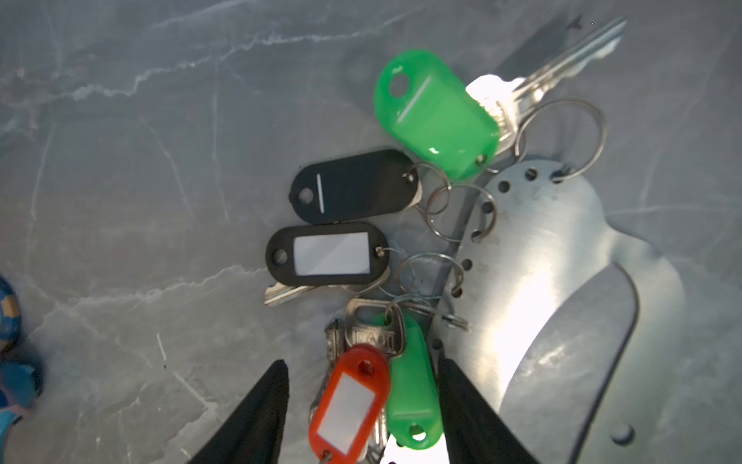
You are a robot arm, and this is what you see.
1. If this image were a map with north pointing down, which of the red tag located at (359,387) or the green plastic tag located at (436,120) would lie further north?
1: the green plastic tag
2: the red tag
2
2. With y growing downward, would a filter keeping objects whose y is smaller than the y of the red tag located at (359,387) keep the green plastic tag located at (436,120)?
1: no
2: yes
2
